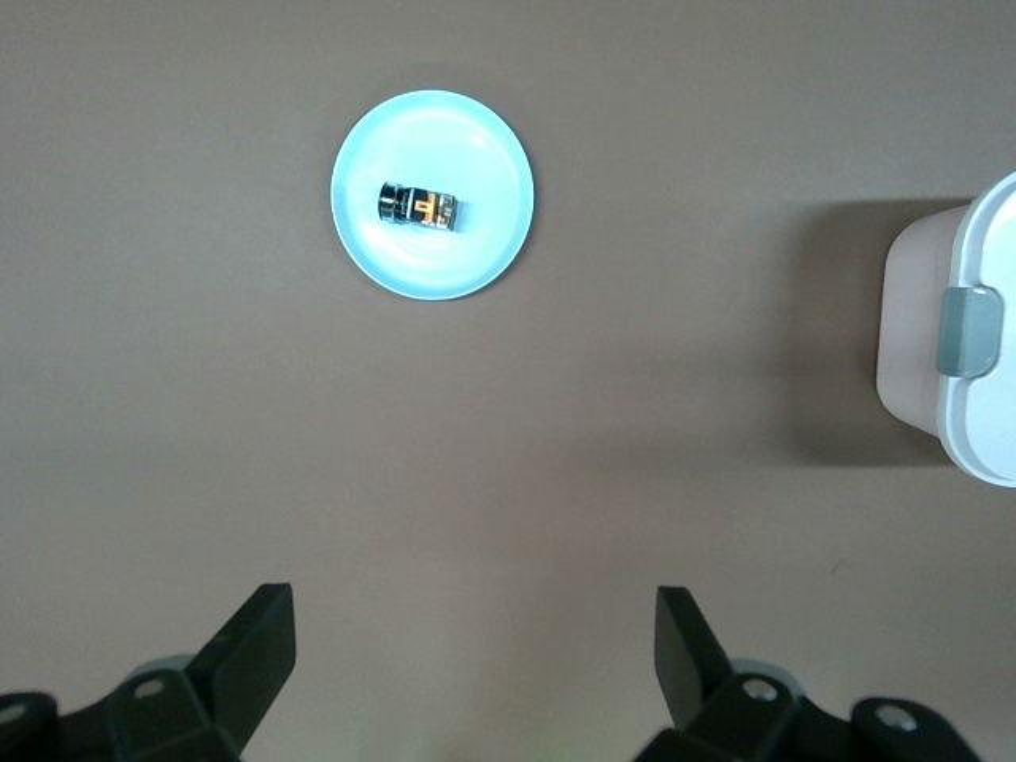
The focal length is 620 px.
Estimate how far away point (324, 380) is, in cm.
60.6
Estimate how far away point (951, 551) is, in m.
0.628
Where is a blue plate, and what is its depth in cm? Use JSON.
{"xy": [438, 142], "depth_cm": 56.4}
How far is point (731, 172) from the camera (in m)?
0.571
